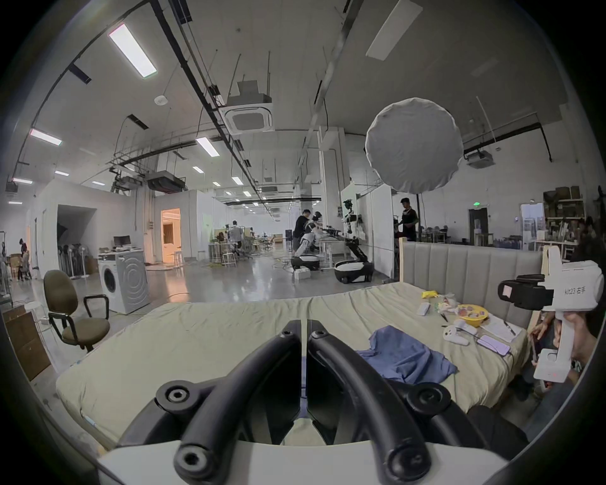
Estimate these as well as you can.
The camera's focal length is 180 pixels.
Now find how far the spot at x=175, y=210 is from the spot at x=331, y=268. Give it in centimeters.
661.8

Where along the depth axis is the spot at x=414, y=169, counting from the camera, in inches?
48.6

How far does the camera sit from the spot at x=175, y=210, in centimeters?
622.2

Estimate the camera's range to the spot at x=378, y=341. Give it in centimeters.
60.2

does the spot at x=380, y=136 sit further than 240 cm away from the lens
no

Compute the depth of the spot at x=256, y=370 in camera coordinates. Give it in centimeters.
6.1

